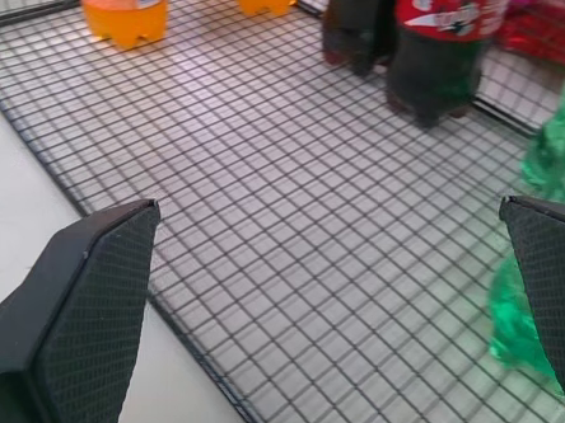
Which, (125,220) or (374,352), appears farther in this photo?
(374,352)

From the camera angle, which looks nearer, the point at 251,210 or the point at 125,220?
the point at 125,220

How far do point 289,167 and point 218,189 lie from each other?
0.152 ft

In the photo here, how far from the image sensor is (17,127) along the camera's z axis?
0.973ft

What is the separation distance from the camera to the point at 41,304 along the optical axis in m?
0.063

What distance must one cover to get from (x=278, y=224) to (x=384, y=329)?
76 millimetres

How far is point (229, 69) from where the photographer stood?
0.364 m

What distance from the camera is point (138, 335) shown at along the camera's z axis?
0.088 meters

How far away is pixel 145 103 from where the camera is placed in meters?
0.328

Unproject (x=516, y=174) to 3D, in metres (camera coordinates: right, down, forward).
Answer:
(0.146, -0.023, 0.310)

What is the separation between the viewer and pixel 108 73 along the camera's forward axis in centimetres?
34.8

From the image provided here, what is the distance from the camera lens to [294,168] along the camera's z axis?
29.7 centimetres

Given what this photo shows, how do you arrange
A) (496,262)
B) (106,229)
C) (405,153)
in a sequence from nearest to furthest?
1. (106,229)
2. (496,262)
3. (405,153)

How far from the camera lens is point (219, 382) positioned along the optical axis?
205 millimetres

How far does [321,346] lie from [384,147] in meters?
0.146

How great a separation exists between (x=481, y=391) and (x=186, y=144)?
0.670 feet

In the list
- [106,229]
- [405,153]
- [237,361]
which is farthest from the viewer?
[405,153]

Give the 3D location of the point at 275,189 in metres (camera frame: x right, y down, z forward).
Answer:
(-0.004, -0.012, 0.283)

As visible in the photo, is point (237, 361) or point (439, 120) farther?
point (439, 120)

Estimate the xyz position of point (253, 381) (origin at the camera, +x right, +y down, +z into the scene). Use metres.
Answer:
(-0.011, 0.069, 0.207)

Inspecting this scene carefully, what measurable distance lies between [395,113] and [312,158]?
0.076 metres

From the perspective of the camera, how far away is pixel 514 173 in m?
0.310

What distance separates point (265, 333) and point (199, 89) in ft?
0.622
